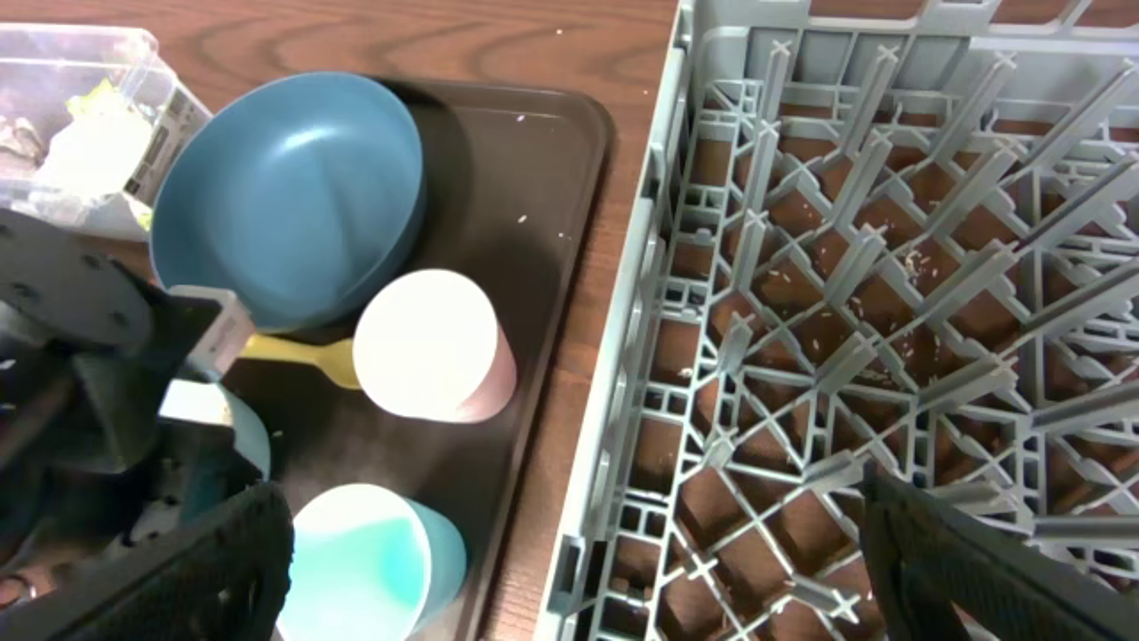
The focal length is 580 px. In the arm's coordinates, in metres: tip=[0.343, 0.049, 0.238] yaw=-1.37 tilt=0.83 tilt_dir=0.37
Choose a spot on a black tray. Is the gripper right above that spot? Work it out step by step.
Black tray: pixel (516, 141)
Going straight down, the gripper lands at: (644, 548)
Error right in the picture ≈ -0.082 m
Error up in the picture ≈ 0.280 m
Picture right, in the arm's axes = (cos(yaw), sin(yaw)) = (cos(-1.37), sin(-1.37)) = (0.199, -0.980)
Picture up, in the arm's axes = (-sin(yaw), cos(yaw)) = (0.980, 0.199)
Move = error right * picture right + error up * picture up = -0.082 * (0.199, -0.980) + 0.280 * (0.980, 0.199) = (0.258, 0.136) m
New position = tip + move = (0.343, 0.049) + (0.258, 0.136) = (0.601, 0.185) m
Distance to move = sqrt(0.258^2 + 0.136^2) = 0.292 m
Lined up (within 0.02 m)? 0.292 >= 0.02, so no
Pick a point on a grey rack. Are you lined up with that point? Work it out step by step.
Grey rack: pixel (912, 145)
Going straight down, the gripper lands at: (644, 548)
Error right in the picture ≈ 0.177 m
Error up in the picture ≈ 0.237 m
Picture right, in the arm's axes = (cos(yaw), sin(yaw)) = (cos(-1.37), sin(-1.37)) = (0.199, -0.980)
Picture up, in the arm's axes = (-sin(yaw), cos(yaw)) = (0.980, 0.199)
Move = error right * picture right + error up * picture up = 0.177 * (0.199, -0.980) + 0.237 * (0.980, 0.199) = (0.267, -0.126) m
New position = tip + move = (0.343, 0.049) + (0.267, -0.126) = (0.610, -0.077) m
Distance to move = sqrt(0.267^2 + (-0.126)^2) = 0.295 m
Lined up (within 0.02 m)? 0.295 >= 0.02, so no
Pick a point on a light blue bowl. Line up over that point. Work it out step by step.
Light blue bowl: pixel (290, 196)
Going straight down, the gripper lands at: (644, 548)
Error right in the picture ≈ -0.260 m
Error up in the picture ≈ 0.249 m
Picture right, in the arm's axes = (cos(yaw), sin(yaw)) = (cos(-1.37), sin(-1.37)) = (0.199, -0.980)
Picture up, in the arm's axes = (-sin(yaw), cos(yaw)) = (0.980, 0.199)
Move = error right * picture right + error up * picture up = -0.260 * (0.199, -0.980) + 0.249 * (0.980, 0.199) = (0.192, 0.304) m
New position = tip + move = (0.343, 0.049) + (0.192, 0.304) = (0.535, 0.353) m
Distance to move = sqrt(0.192^2 + 0.304^2) = 0.360 m
Lined up already (within 0.02 m)? 0.360 >= 0.02, so no
